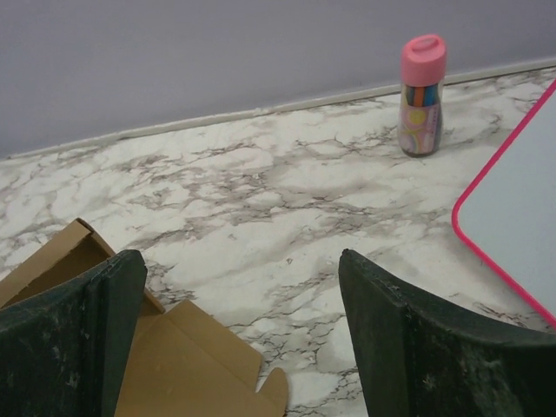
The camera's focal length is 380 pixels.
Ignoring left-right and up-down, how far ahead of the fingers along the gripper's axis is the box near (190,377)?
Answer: Close to 0.019 m.
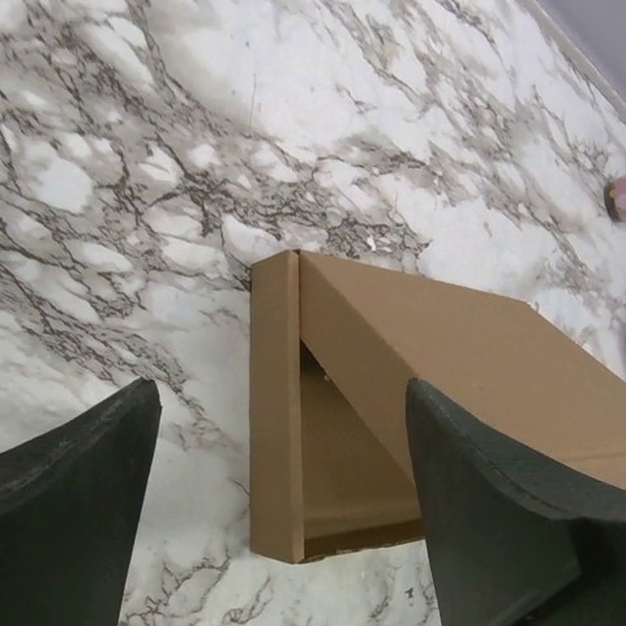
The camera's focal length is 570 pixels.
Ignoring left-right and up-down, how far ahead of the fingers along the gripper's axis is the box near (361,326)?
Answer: Close to 0.056 m.
